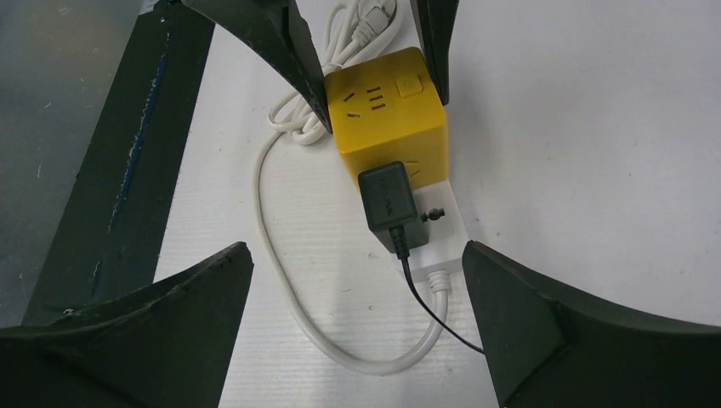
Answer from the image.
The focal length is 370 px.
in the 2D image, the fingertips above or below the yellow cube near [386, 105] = below
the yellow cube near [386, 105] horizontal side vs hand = right
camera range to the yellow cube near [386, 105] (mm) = 186
